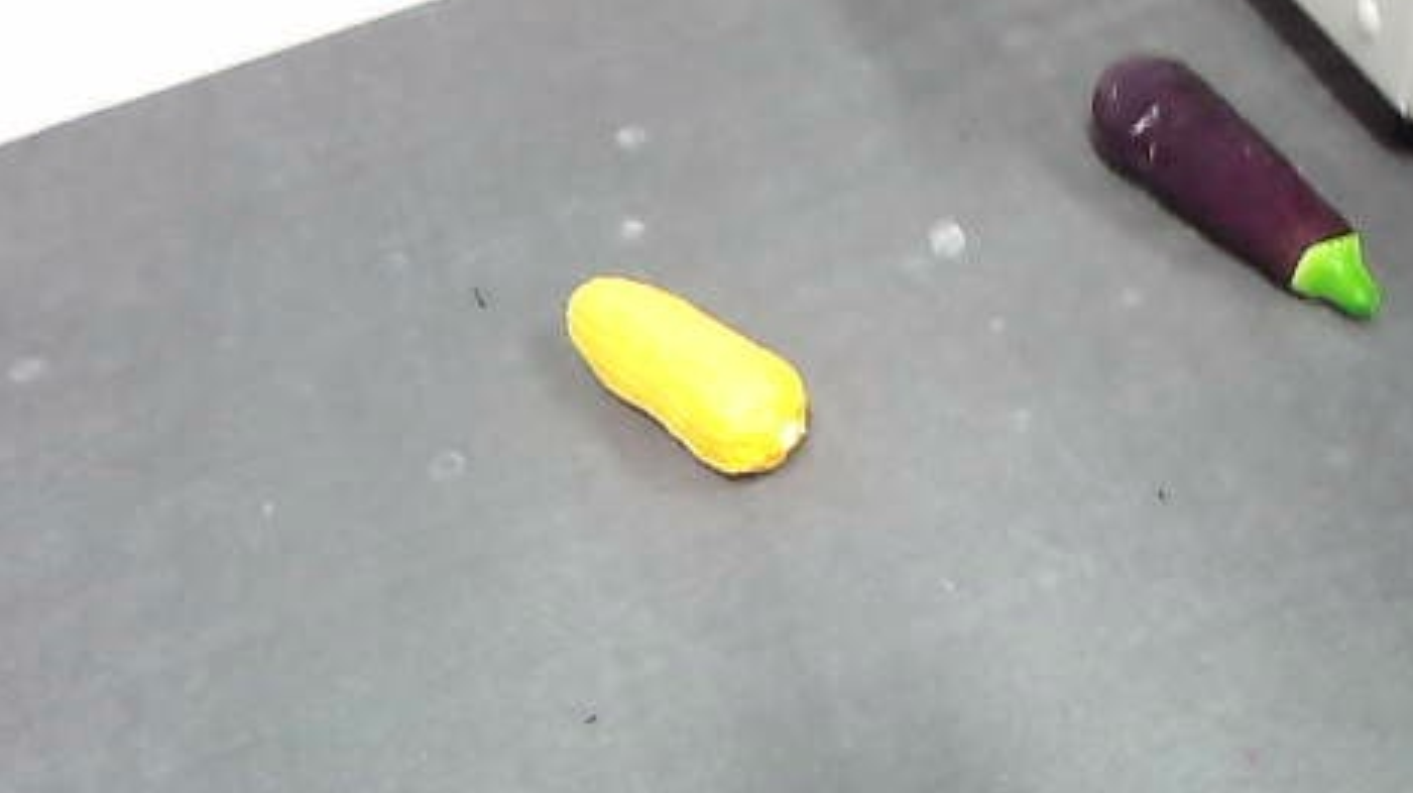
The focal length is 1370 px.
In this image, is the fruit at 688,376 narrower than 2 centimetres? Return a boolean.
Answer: false
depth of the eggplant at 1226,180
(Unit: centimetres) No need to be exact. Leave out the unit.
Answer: 54
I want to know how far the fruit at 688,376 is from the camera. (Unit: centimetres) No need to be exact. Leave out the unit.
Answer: 51
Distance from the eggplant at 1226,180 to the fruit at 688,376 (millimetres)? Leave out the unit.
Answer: 226
